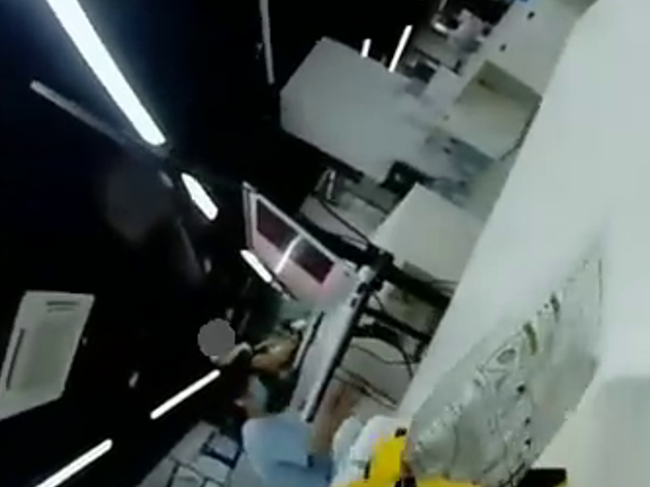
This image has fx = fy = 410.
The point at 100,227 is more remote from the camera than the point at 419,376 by 8 ft.
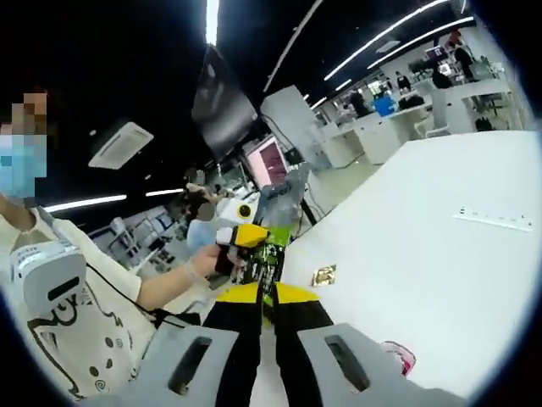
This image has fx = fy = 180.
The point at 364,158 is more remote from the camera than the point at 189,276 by 9 ft.
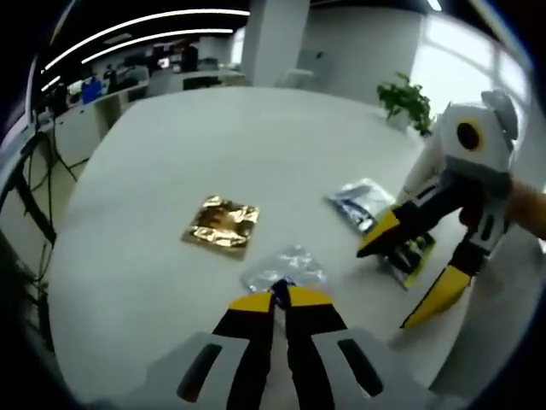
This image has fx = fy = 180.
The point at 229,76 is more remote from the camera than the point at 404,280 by 5 ft.
